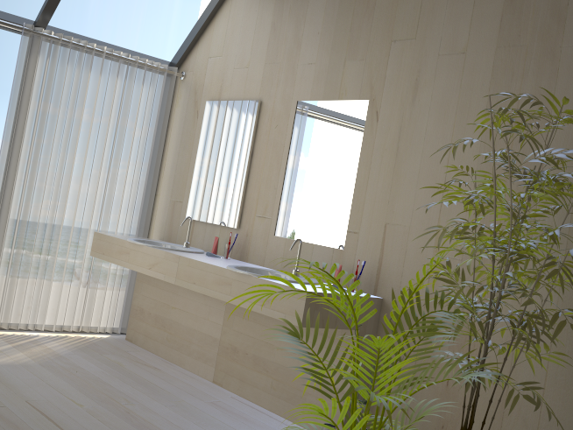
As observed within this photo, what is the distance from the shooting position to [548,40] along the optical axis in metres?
3.50

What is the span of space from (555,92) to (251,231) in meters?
2.28

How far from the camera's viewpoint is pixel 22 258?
546 centimetres

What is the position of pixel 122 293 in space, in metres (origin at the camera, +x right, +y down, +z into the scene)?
(-1.24, 0.59, 5.94)

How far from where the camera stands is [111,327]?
5878 millimetres

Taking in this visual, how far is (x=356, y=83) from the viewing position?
176 inches

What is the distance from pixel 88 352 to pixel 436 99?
9.44 ft

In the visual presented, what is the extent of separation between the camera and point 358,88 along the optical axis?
4456 millimetres

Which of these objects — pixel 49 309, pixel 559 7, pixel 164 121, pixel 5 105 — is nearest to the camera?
pixel 559 7

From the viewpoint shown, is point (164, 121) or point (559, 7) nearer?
point (559, 7)

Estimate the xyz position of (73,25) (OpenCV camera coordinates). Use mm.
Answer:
(-4187, -3722, 15304)

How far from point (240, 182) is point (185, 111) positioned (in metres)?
1.04

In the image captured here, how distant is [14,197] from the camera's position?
212 inches

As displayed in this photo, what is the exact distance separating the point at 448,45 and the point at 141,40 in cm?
1269

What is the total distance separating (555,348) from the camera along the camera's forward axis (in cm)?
328

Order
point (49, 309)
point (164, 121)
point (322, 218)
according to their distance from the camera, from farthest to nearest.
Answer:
point (164, 121) → point (49, 309) → point (322, 218)

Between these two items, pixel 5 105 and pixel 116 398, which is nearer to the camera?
pixel 116 398

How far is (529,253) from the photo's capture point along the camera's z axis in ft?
9.16

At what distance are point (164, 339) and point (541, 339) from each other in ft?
9.55

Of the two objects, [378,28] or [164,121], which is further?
[164,121]

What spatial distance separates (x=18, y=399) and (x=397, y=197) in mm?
2165

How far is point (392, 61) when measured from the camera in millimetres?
4271

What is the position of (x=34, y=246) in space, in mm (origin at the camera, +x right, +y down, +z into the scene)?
(-1741, 216, 5448)
